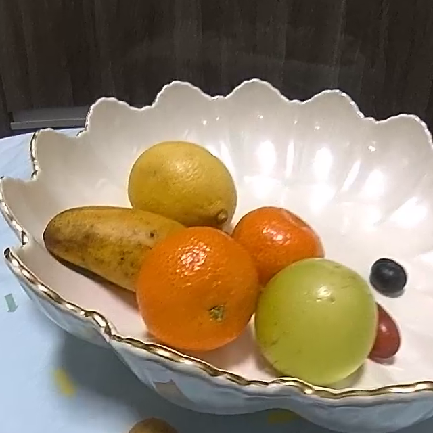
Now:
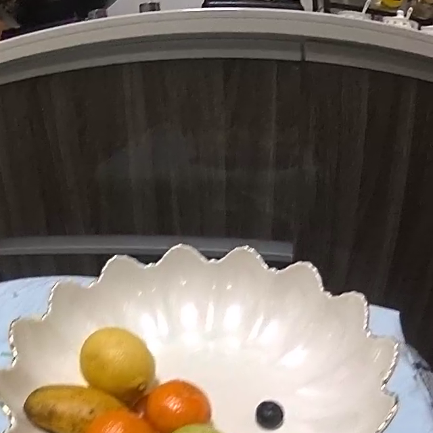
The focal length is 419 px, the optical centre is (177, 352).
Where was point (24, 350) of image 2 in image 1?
[48, 169]
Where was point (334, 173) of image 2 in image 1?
[405, 63]
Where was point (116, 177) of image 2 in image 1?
[158, 42]
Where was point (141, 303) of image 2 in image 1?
[206, 133]
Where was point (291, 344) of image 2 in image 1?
[403, 200]
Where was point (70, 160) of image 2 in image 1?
[106, 22]
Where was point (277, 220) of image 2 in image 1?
hidden
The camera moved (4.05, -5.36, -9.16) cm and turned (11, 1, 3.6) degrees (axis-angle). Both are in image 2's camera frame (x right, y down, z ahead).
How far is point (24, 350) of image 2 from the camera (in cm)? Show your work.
Match in image 1: (48, 169)
Lens distortion: too large to triangulate
Estimated depth ≈ 30.7 cm
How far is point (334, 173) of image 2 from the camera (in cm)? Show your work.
Match in image 1: (405, 63)
Lens distortion: too large to triangulate
Estimated depth ≈ 58.0 cm
